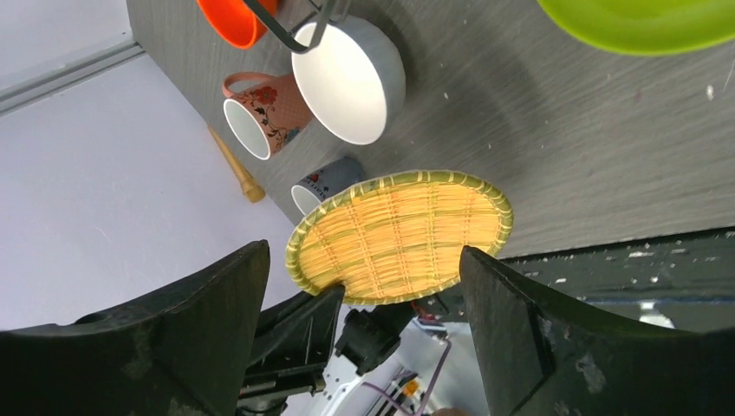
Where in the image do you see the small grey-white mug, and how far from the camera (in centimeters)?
(325,182), 47.9 centimeters

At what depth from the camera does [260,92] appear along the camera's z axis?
42.2cm

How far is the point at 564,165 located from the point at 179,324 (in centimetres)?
31.4

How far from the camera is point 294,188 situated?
0.493 metres

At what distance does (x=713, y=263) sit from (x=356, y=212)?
271 mm

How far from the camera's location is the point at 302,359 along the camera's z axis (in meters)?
0.337

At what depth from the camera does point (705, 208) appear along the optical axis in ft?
0.851

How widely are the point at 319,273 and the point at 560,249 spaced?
0.793 ft

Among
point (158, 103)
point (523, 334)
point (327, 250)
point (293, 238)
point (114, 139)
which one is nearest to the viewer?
point (523, 334)

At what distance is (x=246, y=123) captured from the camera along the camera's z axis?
464 millimetres

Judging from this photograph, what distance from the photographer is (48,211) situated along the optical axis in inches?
28.75

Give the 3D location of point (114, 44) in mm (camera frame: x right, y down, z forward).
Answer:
(-563, -364, 818)

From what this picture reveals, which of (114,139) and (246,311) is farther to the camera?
(114,139)

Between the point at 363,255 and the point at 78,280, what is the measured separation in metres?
0.720

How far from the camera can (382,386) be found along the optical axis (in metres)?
0.897

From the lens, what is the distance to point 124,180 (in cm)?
80.0

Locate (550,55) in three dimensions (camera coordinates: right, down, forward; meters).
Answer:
(0.129, -0.109, 0.264)

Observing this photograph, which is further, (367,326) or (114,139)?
(114,139)

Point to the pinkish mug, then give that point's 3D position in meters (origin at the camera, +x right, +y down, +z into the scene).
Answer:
[256, 113], at (-0.124, -0.105, 0.408)
